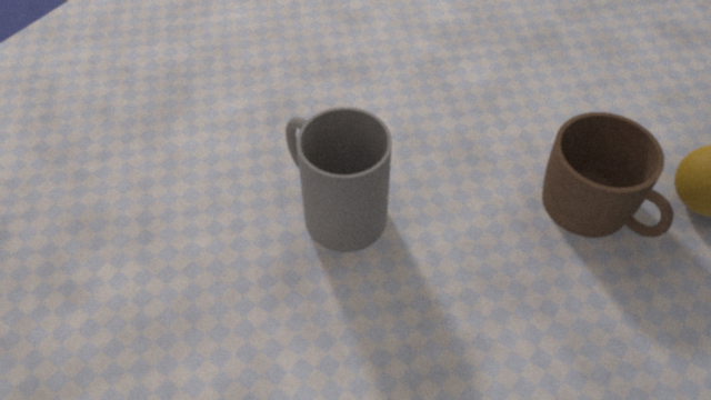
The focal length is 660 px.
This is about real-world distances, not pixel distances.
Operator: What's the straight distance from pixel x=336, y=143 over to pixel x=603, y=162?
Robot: Approximately 26.4 centimeters
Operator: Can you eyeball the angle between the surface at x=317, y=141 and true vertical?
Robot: Approximately 0 deg
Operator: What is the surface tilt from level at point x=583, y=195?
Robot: Approximately 89 deg
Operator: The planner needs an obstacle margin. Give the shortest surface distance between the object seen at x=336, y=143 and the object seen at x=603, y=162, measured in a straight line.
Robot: Approximately 14.6 centimeters
